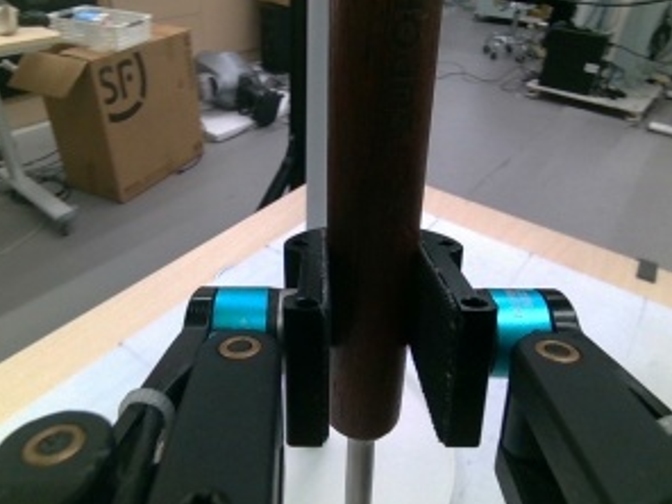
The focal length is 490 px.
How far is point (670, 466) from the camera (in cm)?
5.0
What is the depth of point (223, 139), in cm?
239.6
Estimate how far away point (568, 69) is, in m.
2.979
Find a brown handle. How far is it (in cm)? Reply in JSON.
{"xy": [384, 7], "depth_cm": 7.6}
